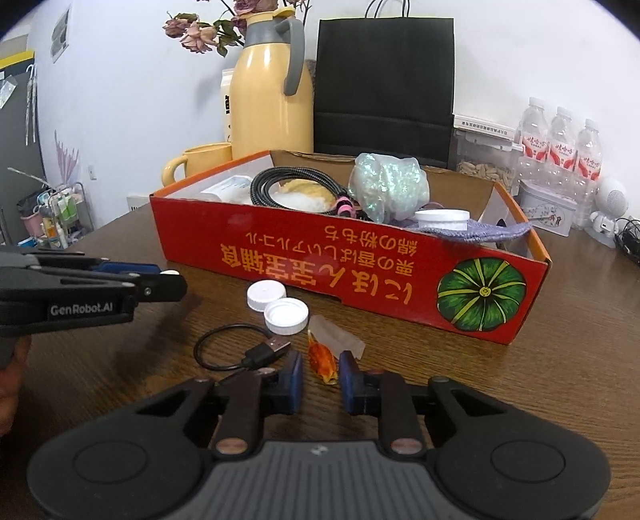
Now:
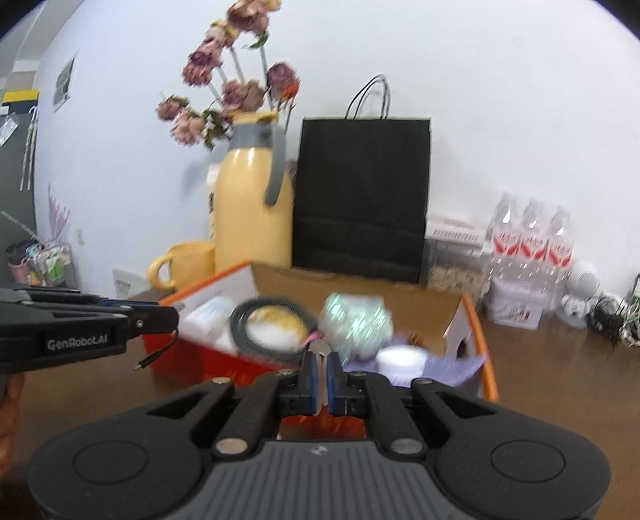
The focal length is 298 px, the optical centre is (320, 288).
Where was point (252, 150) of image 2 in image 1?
[268, 46]
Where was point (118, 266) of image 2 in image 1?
[132, 193]
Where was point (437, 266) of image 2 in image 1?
[465, 161]
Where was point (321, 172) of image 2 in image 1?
[341, 68]
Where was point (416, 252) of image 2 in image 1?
[442, 146]
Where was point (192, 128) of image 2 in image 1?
[203, 36]
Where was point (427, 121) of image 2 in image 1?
[450, 19]
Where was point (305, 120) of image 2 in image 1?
[322, 21]
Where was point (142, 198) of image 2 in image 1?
[153, 120]
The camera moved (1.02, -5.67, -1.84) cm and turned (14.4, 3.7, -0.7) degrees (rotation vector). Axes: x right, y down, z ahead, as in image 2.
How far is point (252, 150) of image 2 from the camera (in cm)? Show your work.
In image 1: (268, 46)
Lens distortion: too large to triangulate
Depth: about 42.7 cm
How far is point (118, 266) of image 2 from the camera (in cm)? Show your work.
In image 1: (132, 193)
Lens distortion: too large to triangulate
Depth: about 108.1 cm
